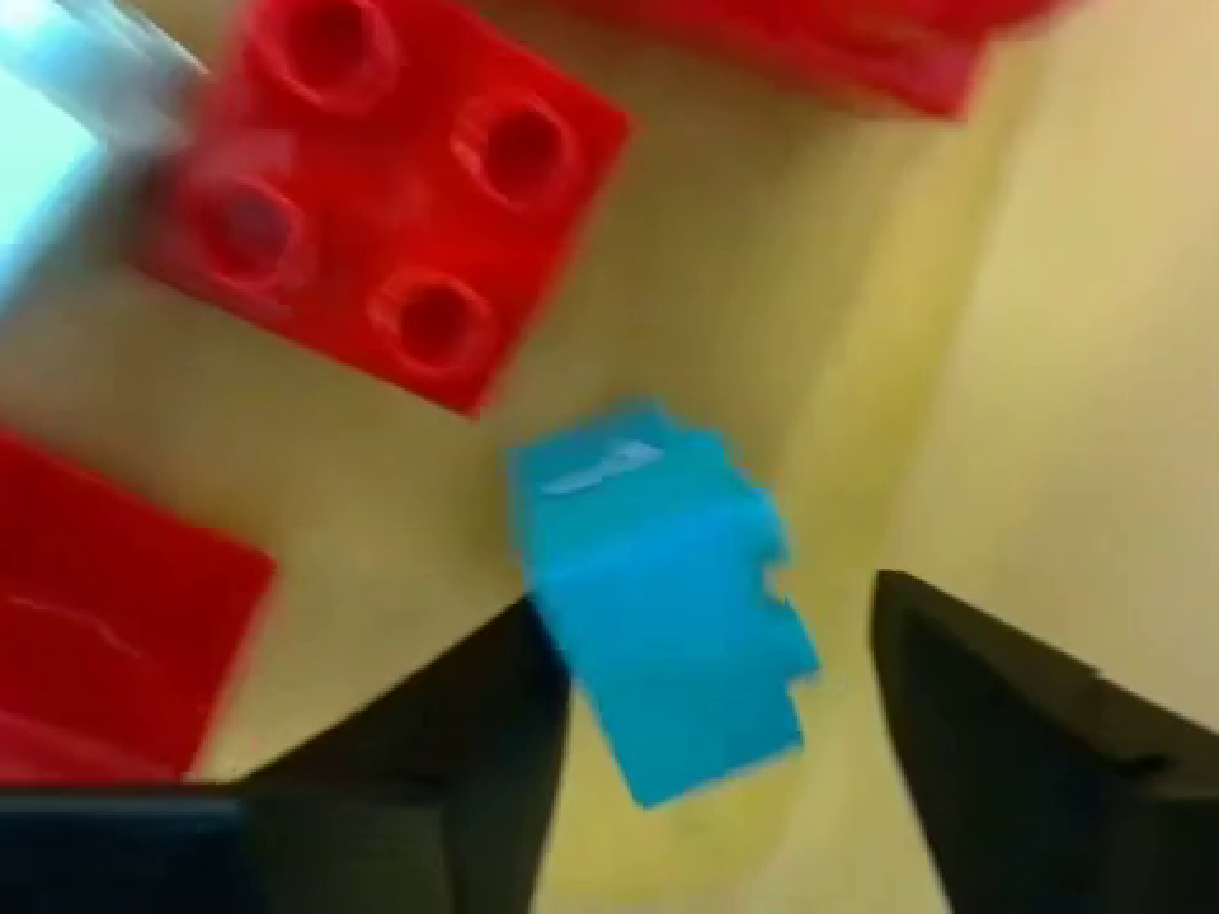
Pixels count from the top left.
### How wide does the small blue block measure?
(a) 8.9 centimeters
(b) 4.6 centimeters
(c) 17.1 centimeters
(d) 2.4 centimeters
d

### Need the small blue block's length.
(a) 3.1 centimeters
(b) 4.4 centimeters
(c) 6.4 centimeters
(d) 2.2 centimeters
b

